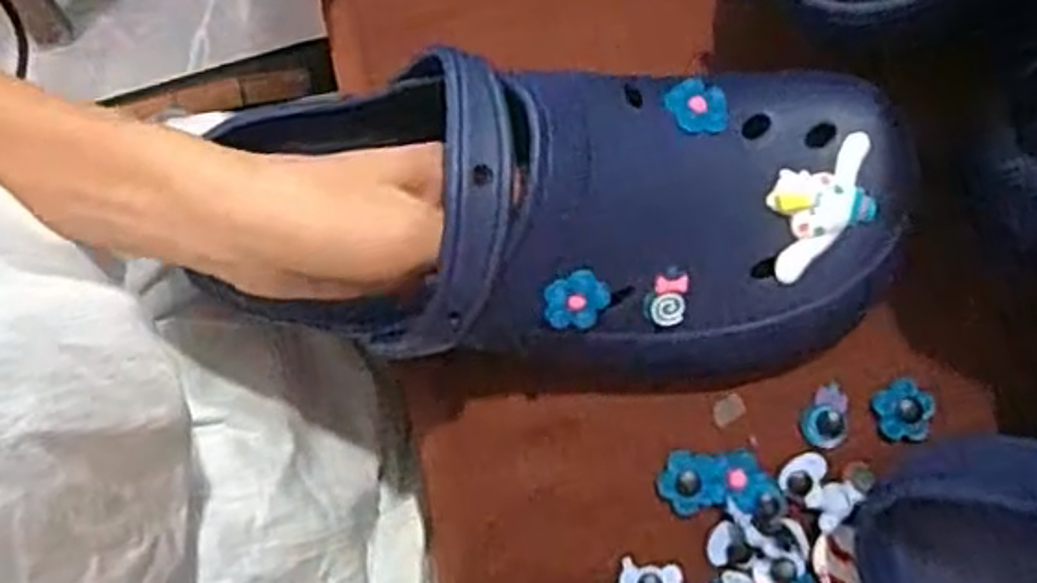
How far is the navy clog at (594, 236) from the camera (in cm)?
40.5
